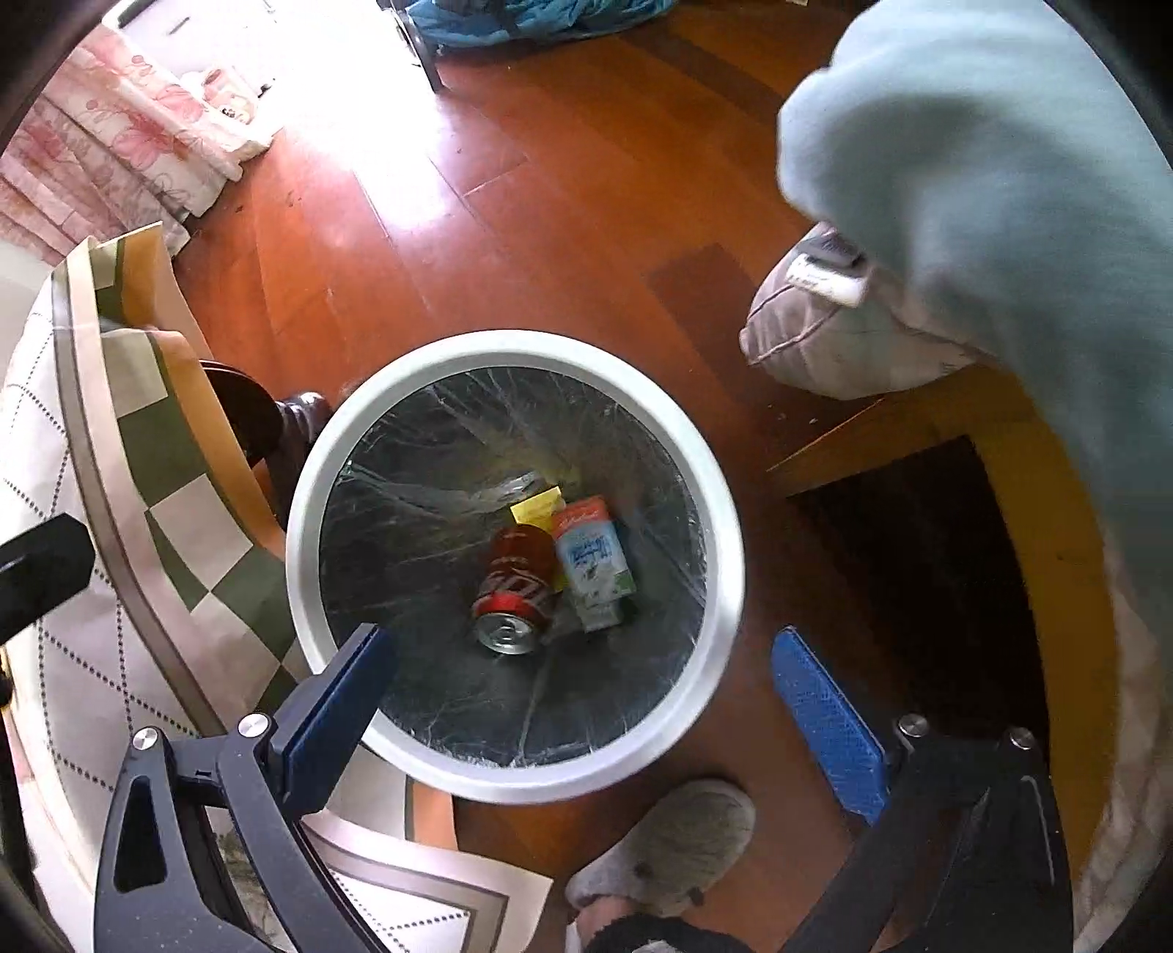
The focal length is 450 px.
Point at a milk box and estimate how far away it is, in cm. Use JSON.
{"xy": [594, 561], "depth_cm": 41.3}
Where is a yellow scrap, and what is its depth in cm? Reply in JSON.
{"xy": [539, 506], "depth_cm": 44.7}
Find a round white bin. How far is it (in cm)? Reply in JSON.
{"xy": [723, 587], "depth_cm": 20.0}
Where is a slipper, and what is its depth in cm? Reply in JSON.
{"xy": [675, 844], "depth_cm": 37.3}
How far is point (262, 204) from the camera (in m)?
0.636
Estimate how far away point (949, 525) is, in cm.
43.0
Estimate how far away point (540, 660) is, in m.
0.368
